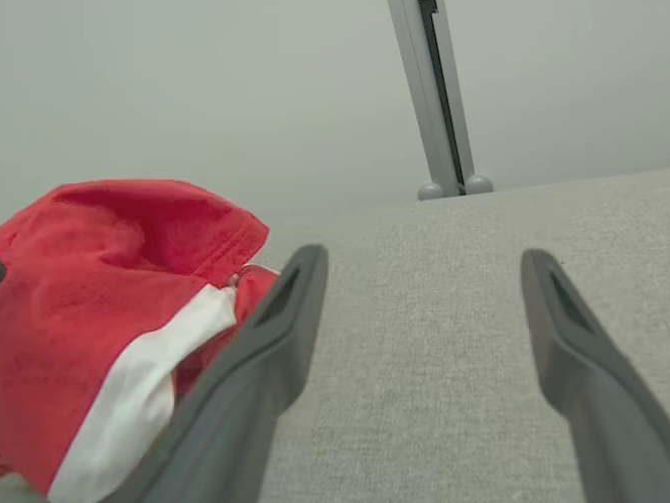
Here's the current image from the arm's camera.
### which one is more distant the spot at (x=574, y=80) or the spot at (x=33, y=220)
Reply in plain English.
Of the two, the spot at (x=574, y=80) and the spot at (x=33, y=220), the farther is the spot at (x=574, y=80).

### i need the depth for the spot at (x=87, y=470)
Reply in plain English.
The spot at (x=87, y=470) has a depth from the camera of 20.7cm.

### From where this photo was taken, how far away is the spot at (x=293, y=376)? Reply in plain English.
The spot at (x=293, y=376) appears at a camera distance of 8.6cm.

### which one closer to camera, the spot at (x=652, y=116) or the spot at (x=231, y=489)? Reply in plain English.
Comparing how far the spot at (x=652, y=116) and the spot at (x=231, y=489) are from the camera, the nearer is the spot at (x=231, y=489).

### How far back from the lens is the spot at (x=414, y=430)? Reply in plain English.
Relative to the camera, the spot at (x=414, y=430) sits at a depth of 21.5cm.

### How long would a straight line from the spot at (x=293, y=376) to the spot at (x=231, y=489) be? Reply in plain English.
Measured point to point, the spot at (x=293, y=376) and the spot at (x=231, y=489) are 2.3cm apart.

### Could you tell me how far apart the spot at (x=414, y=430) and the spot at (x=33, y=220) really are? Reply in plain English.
A string stretched from the spot at (x=414, y=430) to the spot at (x=33, y=220) would measure 20.8cm.

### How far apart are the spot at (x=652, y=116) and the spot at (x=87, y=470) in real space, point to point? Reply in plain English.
The straight-line distance between the spot at (x=652, y=116) and the spot at (x=87, y=470) is 65.6cm.

